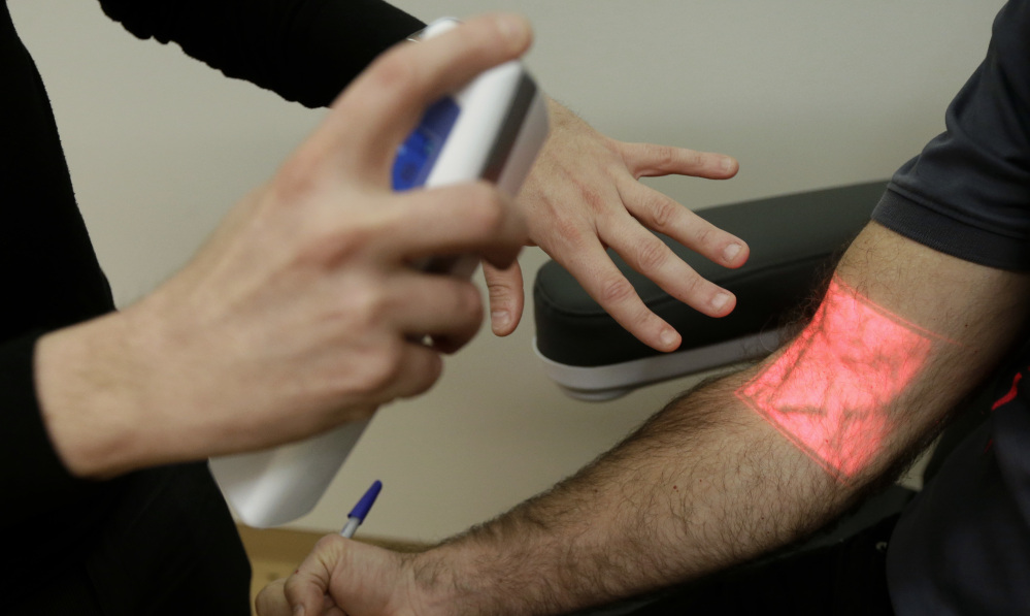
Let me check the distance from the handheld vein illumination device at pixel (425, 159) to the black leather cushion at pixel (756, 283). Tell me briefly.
They're about 32.2 cm apart.

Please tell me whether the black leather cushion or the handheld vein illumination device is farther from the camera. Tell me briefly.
The black leather cushion is further away.

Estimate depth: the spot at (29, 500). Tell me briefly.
Estimated at 32.1 cm.

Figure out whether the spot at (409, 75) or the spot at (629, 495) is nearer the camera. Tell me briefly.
The spot at (409, 75) is nearer.

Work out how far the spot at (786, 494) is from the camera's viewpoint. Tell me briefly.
The camera is 51.5 cm from the spot at (786, 494).

